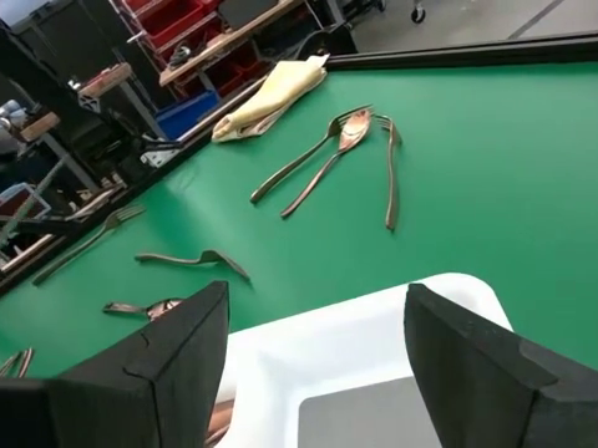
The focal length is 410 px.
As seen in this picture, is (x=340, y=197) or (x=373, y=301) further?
(x=340, y=197)

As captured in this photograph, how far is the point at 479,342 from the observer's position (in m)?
0.074

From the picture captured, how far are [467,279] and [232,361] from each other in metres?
0.127

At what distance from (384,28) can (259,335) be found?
4378 millimetres

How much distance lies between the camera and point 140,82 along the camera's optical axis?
339.0 centimetres

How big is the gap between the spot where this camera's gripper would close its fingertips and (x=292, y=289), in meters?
0.205

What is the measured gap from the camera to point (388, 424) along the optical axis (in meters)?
0.191

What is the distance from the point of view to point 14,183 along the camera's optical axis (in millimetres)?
2279

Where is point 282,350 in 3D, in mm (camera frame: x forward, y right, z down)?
(213, -9, 67)

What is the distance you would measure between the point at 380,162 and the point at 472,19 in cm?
331.5

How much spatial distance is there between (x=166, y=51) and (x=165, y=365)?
3640mm

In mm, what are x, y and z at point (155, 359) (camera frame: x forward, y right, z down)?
(62, -23, 21)

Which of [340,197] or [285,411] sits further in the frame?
[340,197]

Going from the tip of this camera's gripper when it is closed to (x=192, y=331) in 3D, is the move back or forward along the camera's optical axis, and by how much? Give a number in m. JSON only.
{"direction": "back", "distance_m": 0.037}

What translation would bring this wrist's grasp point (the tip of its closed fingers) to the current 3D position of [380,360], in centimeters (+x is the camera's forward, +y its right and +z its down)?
(9.8, 3.7, 5.1)

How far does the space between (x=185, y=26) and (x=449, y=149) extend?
11.246 feet

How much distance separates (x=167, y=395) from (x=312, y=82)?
655mm

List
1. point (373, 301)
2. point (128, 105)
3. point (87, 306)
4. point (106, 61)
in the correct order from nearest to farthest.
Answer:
1. point (373, 301)
2. point (87, 306)
3. point (128, 105)
4. point (106, 61)

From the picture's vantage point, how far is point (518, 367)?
0.213 feet

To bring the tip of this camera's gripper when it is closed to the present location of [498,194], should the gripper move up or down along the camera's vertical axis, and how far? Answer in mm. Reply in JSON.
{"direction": "up", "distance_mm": 39}

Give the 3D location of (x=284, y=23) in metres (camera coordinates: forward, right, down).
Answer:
(3.229, -0.117, -1.616)

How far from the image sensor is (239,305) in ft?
1.067

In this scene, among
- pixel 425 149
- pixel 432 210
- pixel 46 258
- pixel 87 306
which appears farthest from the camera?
pixel 46 258

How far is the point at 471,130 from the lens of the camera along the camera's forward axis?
363 mm

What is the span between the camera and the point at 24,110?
249.8 centimetres

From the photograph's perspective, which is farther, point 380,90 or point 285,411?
point 380,90

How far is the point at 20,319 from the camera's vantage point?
0.530m
